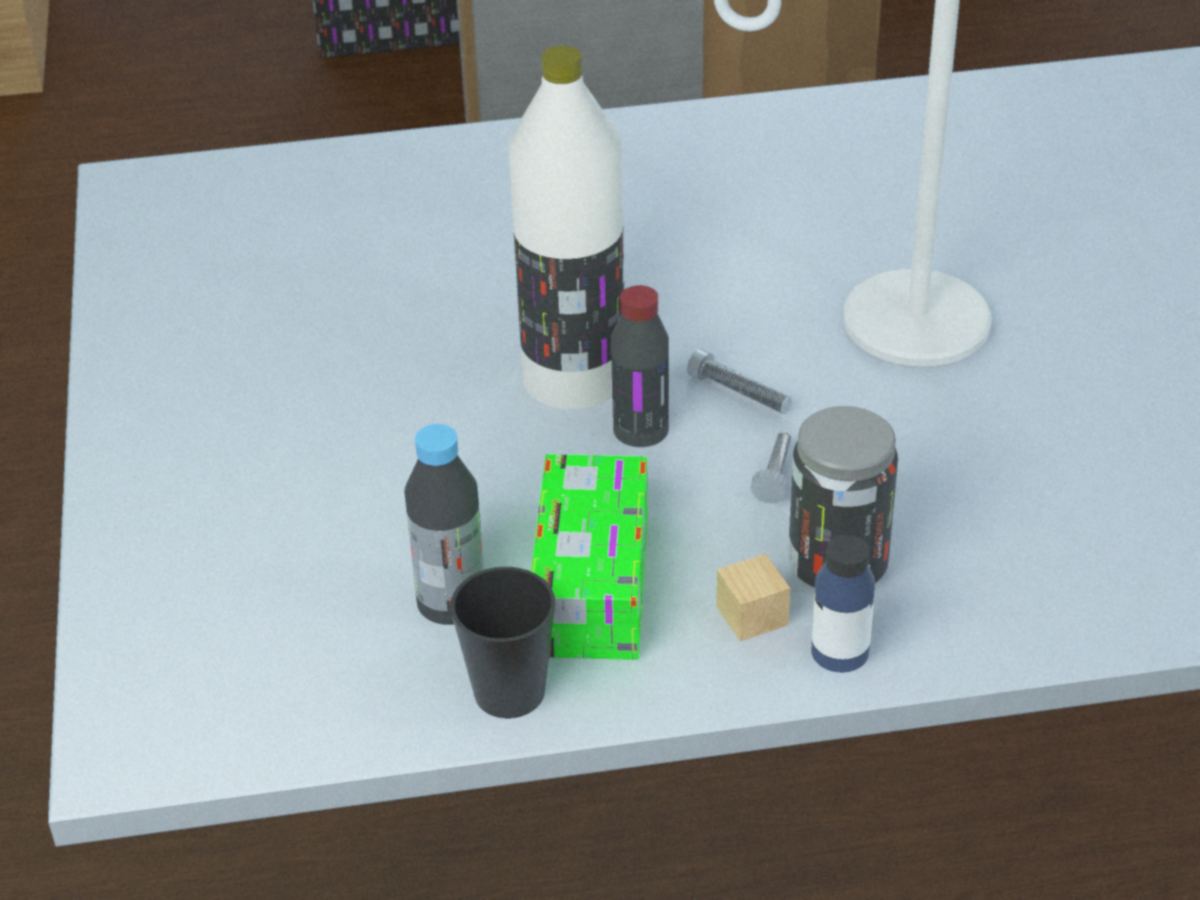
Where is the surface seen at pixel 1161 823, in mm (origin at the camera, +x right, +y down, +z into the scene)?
(675, 449, 2558)

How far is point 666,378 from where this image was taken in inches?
67.07

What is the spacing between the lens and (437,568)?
1550mm

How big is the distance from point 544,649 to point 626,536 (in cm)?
12.6

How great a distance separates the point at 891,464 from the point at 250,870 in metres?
1.272

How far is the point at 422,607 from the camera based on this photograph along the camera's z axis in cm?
159.0

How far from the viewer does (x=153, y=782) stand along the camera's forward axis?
1.481 meters

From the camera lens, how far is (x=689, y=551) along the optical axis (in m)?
1.642

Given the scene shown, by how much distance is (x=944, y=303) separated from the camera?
1847 mm

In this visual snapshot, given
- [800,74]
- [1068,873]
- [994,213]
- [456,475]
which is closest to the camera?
[456,475]

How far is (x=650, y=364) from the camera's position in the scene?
1679mm

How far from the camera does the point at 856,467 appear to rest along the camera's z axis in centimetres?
151.9

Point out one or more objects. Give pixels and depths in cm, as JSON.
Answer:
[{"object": "bottle", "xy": [441, 522], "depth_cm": 151.9}, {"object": "jar", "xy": [842, 487], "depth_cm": 152.9}]

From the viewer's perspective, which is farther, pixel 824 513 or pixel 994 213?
pixel 994 213

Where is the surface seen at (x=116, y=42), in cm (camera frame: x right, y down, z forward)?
(-90.7, -76.4, 399.0)

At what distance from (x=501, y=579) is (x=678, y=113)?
75.3 centimetres

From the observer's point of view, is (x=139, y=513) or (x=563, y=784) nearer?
(x=139, y=513)

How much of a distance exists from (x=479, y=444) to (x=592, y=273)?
0.569ft
